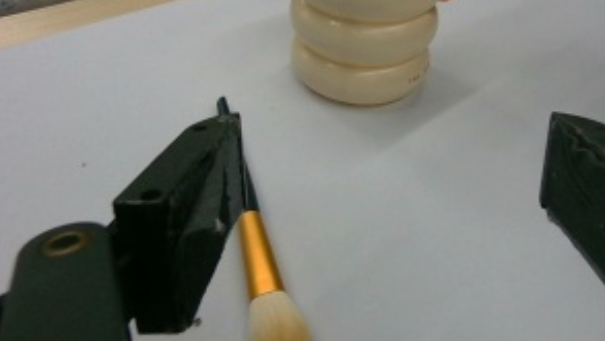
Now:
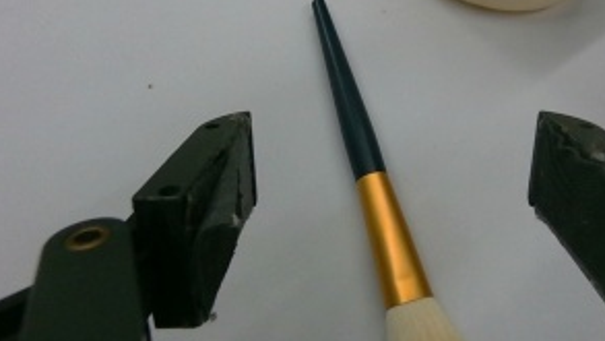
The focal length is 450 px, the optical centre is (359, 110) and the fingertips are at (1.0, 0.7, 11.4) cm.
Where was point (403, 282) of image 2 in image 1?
[262, 280]
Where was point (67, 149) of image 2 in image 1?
[5, 212]
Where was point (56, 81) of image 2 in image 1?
[3, 164]
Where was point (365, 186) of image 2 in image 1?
[242, 219]
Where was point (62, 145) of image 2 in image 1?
[2, 209]
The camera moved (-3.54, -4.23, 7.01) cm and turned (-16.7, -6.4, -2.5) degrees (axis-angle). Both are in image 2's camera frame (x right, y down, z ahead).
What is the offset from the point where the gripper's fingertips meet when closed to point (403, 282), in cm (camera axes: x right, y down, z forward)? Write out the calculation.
Same point in image 1: (262, 280)
Lens distortion: small
Corrected for the turn = (262, 280) rotated by (16.7, 6.4, 2.5) degrees = (314, 137)
Disparity in y = 137 - 282 = -145 px
Pixels from centre = 137 - 110 = 27 px
Depth = (focal length * move down - pixels from centre * move ahead) / disparity = (450 * (-4.23) - 27 * 7.01) / (-145) = (-1903.5 - 189.27) / (-145) = -2092.77 / (-145) = 14.4 cm
Right of the camera = (x - centre x) * depth / focal length = (403 - 359) * 14.4 / 450 = 1.4 cm
Down from the camera = (y - centre y) * depth / focal length = (282 - 110) * 14.4 / 450 = 5.5 cm
Offset = (right, down, depth) - fingertips = (1.4, 5.5, 14.4) - (1.0, 0.7, 11.4) = (0.4, 4.8, 3.0) cm
Between the fingers? no
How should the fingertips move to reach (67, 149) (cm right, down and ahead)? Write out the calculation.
Same point in image 1: (5, 212)
Lens distortion: small
Corrected for the turn = (5, 212) rotated by (16.7, 6.4, 2.5) degrees = (84, 63)
Disparity in y = 63 - 149 = -86 px
Pixels from centre = 63 - 110 = -47 px
Depth = (focal length * move down - pixels from centre * move ahead) / disparity = (450 * (-4.23) - (-47) * 7.01) / (-86) = (-1903.5 - (-329.47)) / (-86) = -1574.03 / (-86) = 18.3 cm
Right of the camera = (x - centre x) * depth / focal length = (67 - 359) * 18.3 / 450 = -11.9 cm
Down from the camera = (y - centre y) * depth / focal length = (149 - 110) * 18.3 / 450 = 1.6 cm
Offset = (right, down, depth) - fingertips = (-11.9, 1.6, 18.3) - (1.0, 0.7, 11.4) = (-12.9, 0.9, 6.9) cm
Between the fingers? no
